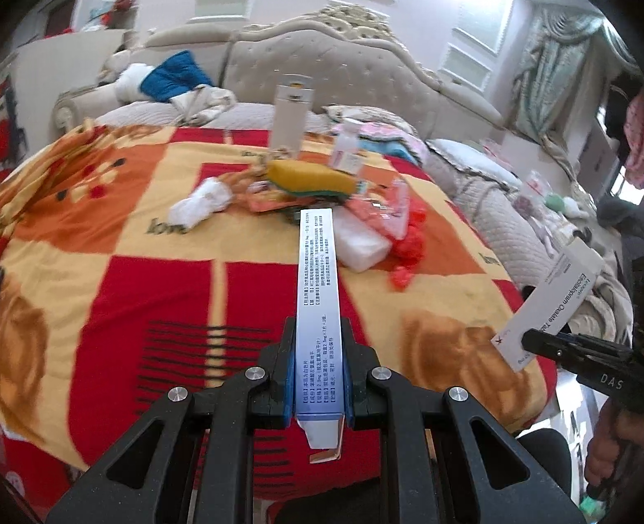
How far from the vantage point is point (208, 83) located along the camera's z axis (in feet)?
4.01

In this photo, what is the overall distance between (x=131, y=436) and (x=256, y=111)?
1.38m

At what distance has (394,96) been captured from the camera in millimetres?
1371

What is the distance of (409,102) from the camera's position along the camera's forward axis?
55.62 inches

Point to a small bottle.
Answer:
(347, 151)

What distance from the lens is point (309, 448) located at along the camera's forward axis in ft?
0.46

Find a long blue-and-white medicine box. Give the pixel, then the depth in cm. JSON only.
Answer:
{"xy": [318, 293], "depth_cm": 11.3}

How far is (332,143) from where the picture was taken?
598 mm

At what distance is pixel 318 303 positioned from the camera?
110 mm

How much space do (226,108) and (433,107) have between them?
140.4cm

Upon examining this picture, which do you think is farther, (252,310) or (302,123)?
(302,123)

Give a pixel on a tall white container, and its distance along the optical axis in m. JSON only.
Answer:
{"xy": [289, 120], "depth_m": 0.388}

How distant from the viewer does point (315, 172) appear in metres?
0.26

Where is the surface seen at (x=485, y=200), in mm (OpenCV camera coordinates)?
(859, -326, 1107)

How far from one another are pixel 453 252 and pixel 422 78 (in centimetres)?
171.3

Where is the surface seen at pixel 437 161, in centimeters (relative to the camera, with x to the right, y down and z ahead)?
(69.5, -60.1, 132.4)

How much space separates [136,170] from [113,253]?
19.9 centimetres

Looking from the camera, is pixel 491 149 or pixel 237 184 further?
pixel 491 149

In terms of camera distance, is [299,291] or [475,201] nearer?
[299,291]

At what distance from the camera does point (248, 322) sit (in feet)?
0.67

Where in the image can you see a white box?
(544,305)
